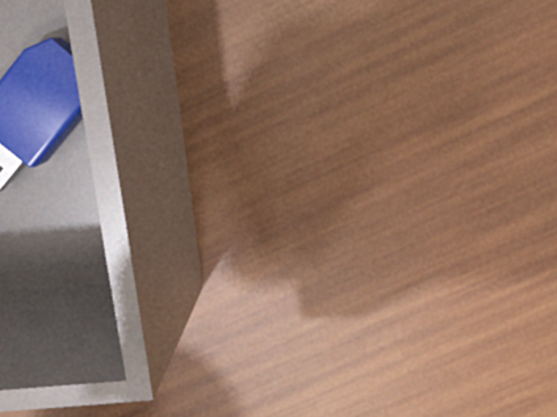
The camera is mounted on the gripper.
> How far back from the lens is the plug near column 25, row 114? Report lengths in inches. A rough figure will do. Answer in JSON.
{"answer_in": 6}
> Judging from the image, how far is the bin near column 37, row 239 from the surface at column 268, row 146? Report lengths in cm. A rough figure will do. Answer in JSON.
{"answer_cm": 7}
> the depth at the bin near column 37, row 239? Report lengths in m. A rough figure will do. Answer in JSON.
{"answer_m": 0.18}
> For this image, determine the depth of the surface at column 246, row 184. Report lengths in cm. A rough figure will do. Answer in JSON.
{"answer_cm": 18}
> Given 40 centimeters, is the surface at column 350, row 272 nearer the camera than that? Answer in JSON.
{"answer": true}
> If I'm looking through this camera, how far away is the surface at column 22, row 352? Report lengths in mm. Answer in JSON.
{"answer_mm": 147}
